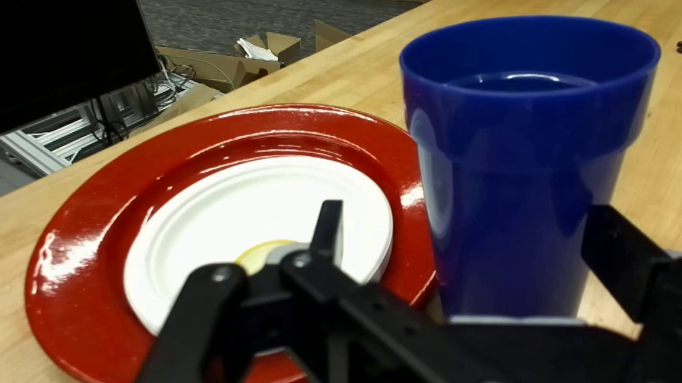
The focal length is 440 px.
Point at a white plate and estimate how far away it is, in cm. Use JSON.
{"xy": [248, 207], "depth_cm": 29.7}
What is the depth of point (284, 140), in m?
0.354
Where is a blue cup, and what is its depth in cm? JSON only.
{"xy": [528, 99], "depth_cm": 11.9}
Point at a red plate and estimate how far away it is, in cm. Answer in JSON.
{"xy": [94, 339], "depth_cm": 21.3}
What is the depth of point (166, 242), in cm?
26.4
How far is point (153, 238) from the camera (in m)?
0.260
